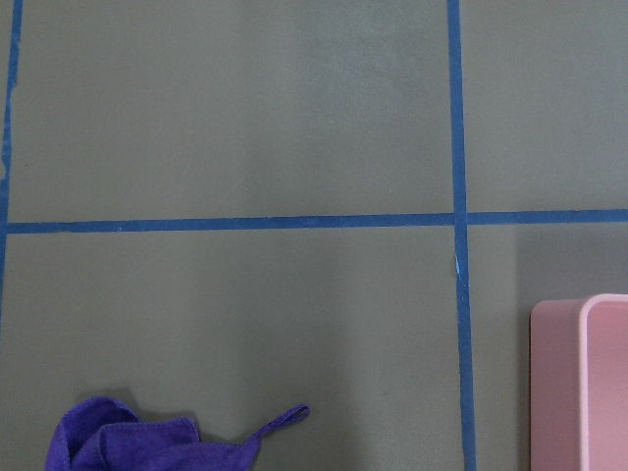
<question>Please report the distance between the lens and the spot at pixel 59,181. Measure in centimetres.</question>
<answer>about 41.0 cm</answer>
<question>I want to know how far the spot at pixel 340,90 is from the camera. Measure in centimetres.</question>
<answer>about 39.0 cm</answer>
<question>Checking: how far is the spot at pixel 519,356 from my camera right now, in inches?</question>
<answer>about 14.1 in</answer>
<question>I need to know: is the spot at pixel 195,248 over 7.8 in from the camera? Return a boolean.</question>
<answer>true</answer>
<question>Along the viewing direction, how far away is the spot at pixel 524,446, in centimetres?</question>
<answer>about 35.1 cm</answer>
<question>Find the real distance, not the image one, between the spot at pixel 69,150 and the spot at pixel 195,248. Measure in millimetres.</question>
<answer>about 151 mm</answer>
